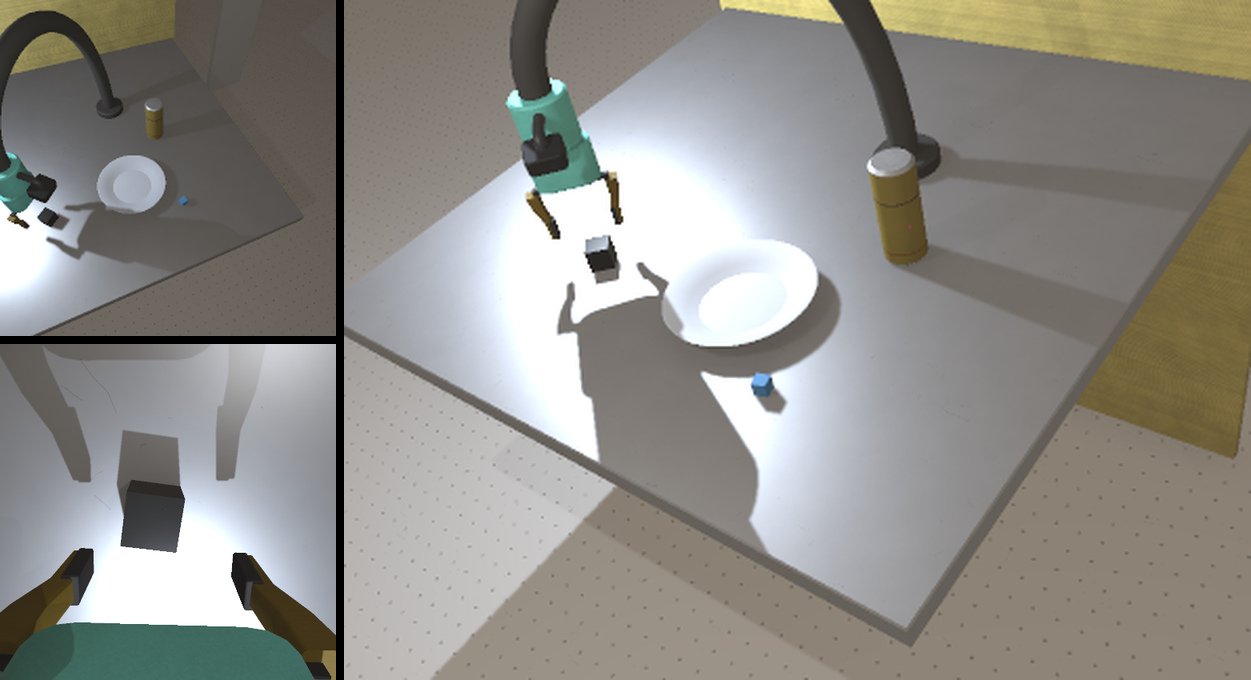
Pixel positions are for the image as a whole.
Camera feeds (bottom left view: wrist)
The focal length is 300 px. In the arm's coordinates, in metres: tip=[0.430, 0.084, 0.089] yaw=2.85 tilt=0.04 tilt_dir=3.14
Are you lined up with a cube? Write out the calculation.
Cube: at (152, 516)
Going straight down, the gripper lands at: (161, 531)
Error right in the image ≈ -0.006 m
Error up in the image ≈ 0.021 m
Image right, in the arm's axes = (cos(yaw), sin(yaw)) = (cos(2.85), sin(2.85)) = (-0.958, 0.287)
Image up, in the arm's axes = (-sin(yaw), cos(yaw)) = (-0.287, -0.958)
Move = error right * image right + error up * image up = -0.006 * (-0.958, 0.287) + 0.021 * (-0.287, -0.958) = (0.000, -0.022) m
Goal = tip + move = (0.430, 0.084) + (0.000, -0.022) = (0.430, 0.062) m
Length of the move = sqrt(0.000^2 + (-0.022)^2) = 0.022 m
Lined up (within 0.02 m)? 0.022 >= 0.02, so no
